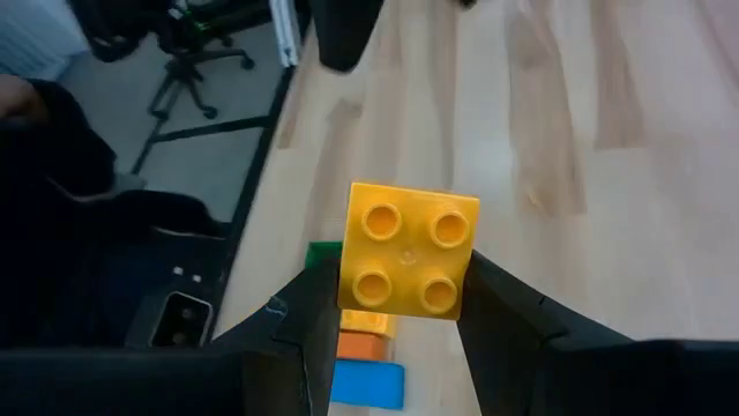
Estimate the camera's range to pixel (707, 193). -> From the lens, pixel (707, 193) is about 8.6 inches away.
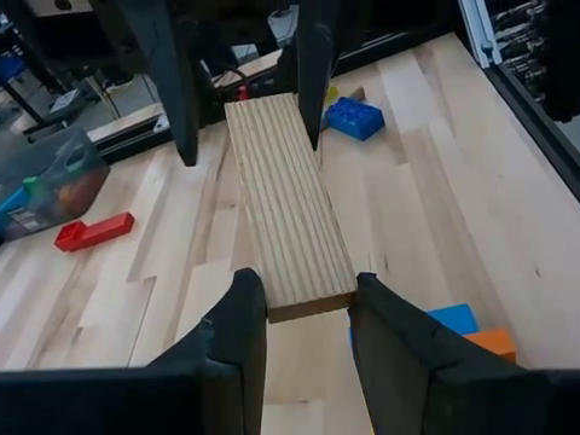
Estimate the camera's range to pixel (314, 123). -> From the lens, pixel (314, 123) is about 5.3 inches away.
